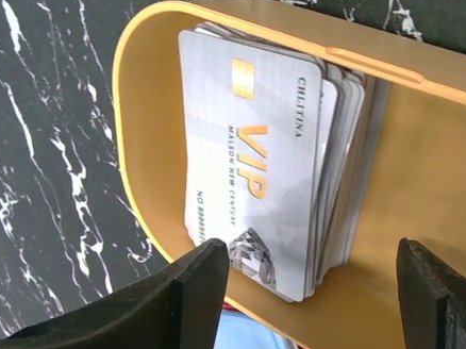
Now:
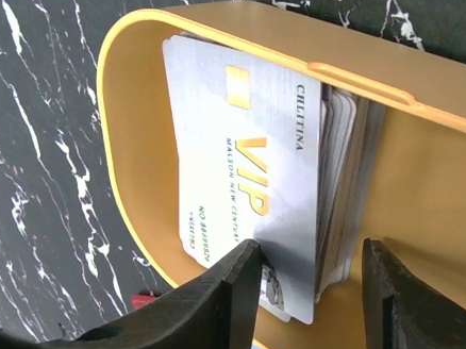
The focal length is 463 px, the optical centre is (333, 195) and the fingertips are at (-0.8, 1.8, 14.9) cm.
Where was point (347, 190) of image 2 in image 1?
[350, 176]
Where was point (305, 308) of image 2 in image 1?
[297, 287]
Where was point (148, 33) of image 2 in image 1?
[167, 24]
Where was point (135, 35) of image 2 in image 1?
[154, 27]
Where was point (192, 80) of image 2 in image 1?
[200, 72]
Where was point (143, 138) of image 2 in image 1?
[153, 128]
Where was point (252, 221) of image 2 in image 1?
[249, 204]
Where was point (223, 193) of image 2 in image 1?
[223, 178]
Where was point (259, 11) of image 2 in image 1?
[268, 6]
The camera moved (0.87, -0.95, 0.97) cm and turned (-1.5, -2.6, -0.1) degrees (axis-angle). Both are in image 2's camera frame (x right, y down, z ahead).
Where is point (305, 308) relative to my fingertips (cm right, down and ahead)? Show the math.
Same point in image 1: (297, 287)
Lens distortion: small
Corrected for the turn = (297, 287) rotated by (1.5, 2.6, 0.1) degrees = (318, 274)
Parallax in y = 274 - 308 = -34 px
Pixels from centre = 274 - 195 = 79 px
Depth = (focal length * move down - pixels from centre * move ahead) / parallax = (463 * (-0.95) - 79 * 0.97) / (-34) = (-439.85 - 76.63) / (-34) = -516.48 / (-34) = 15.2 cm
Right of the camera = (x - centre x) * depth / focal length = (305 - 333) * 15.2 / 463 = -0.9 cm
Down from the camera = (y - centre y) * depth / focal length = (308 - 195) * 15.2 / 463 = 3.7 cm
From the fingertips = (right, down, depth) - fingertips = (-0.9, 3.7, 15.2) - (-0.8, 1.8, 14.9) = (-0.1, 1.9, 0.3) cm
Is that point where the fingertips would close? maybe
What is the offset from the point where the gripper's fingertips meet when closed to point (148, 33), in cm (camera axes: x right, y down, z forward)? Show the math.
Same point in image 1: (167, 24)
Lens distortion: small
Corrected for the turn = (167, 24) rotated by (1.5, 2.6, 0.1) degrees = (189, 13)
Parallax in x = 189 - 148 = 41 px
Pixels from centre = 189 - 333 = -144 px
Depth = (focal length * move right - pixels from centre * move ahead) / parallax = (463 * 0.87 - (-144) * 0.97) / 41 = (402.81 - (-139.68)) / 41 = 542.49 / 41 = 13.2 cm
Right of the camera = (x - centre x) * depth / focal length = (148 - 333) * 13.2 / 463 = -5.3 cm
Down from the camera = (y - centre y) * depth / focal length = (33 - 195) * 13.2 / 463 = -4.6 cm
From the fingertips = (right, down, depth) - fingertips = (-5.3, -4.6, 13.2) - (-0.8, 1.8, 14.9) = (-4.5, -6.4, -1.7) cm
Is that point where the fingertips would close? no
